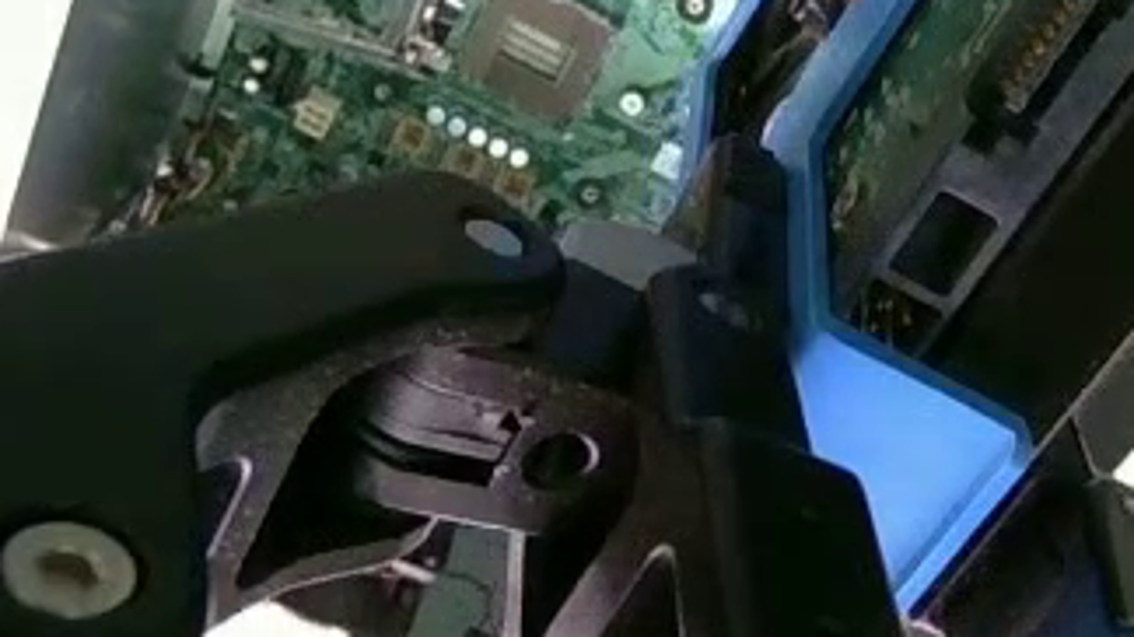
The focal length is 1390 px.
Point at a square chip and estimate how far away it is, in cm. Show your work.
Pixel: (537, 47)
Edge pixels: (478, 19), (597, 78)
Apparent size = sqrt((597 - 478)^2 + (78 - 19)^2) = 133 px
Actual size ≈ 4.1 cm
Depth = focal length * actual size / apparent size = 1390 * 4.1 / 133 = 42.8 cm
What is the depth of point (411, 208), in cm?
10.7
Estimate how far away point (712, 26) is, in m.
0.439
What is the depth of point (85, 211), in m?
0.396
